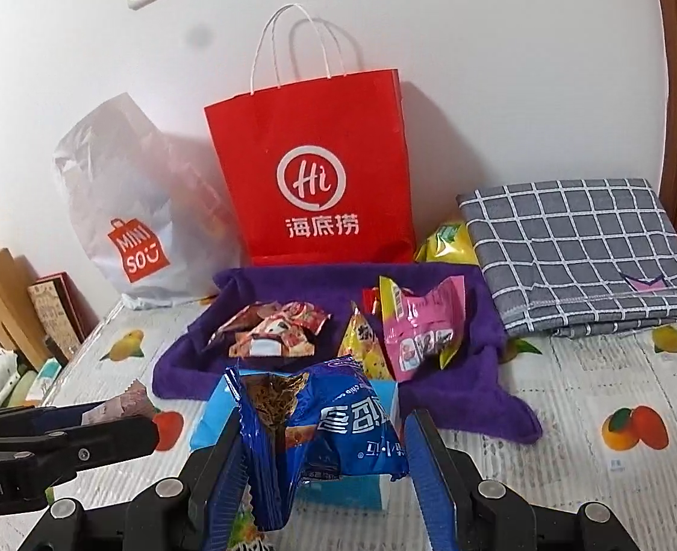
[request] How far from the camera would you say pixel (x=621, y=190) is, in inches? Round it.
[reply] 17 inches
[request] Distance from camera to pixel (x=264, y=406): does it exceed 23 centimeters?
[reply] no
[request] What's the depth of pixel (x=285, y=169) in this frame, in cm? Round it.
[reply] 43 centimeters
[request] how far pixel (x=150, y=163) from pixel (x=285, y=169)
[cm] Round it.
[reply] 18 centimeters
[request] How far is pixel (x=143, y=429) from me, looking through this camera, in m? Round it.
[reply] 0.14 meters
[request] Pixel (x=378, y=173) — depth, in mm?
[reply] 421 millimeters
